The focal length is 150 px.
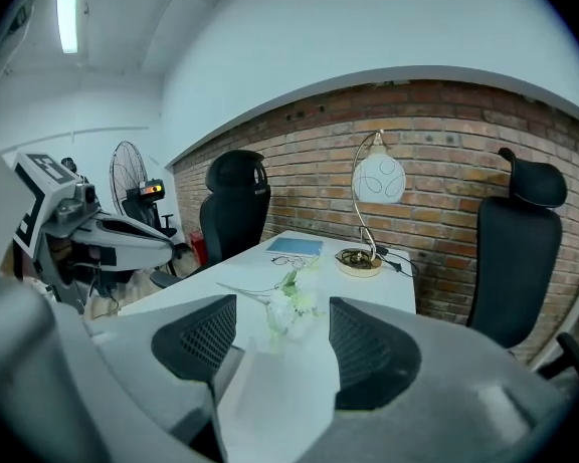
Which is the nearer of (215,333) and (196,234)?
(215,333)

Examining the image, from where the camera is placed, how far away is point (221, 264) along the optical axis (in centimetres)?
52.9

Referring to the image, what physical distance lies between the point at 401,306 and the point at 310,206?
60.3 cm

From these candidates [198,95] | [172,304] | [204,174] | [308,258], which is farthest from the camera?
[204,174]

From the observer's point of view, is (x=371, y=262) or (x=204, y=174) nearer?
(x=371, y=262)

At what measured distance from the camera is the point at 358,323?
0.06m

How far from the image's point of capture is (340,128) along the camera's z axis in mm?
589

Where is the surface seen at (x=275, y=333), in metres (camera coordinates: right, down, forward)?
(-0.025, 0.204, 0.275)

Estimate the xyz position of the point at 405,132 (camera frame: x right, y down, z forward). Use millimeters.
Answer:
(456, -379, 449)

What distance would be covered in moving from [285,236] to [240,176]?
359 millimetres

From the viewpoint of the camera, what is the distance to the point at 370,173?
1.039 feet

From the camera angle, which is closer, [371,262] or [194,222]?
[371,262]

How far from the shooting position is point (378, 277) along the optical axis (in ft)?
1.38

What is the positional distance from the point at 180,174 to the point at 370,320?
8.201 ft

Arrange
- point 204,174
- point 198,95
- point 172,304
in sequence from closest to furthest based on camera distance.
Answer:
point 172,304 < point 198,95 < point 204,174

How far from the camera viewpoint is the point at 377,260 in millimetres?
455

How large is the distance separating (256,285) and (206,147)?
55.96 inches

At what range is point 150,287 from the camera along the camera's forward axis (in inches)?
53.43

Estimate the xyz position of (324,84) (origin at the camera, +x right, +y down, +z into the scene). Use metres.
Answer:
(0.146, -0.586, 0.461)

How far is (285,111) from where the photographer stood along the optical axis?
0.70 meters

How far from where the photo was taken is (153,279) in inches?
22.25

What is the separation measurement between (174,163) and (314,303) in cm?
254.9

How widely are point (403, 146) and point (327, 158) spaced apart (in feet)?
1.09
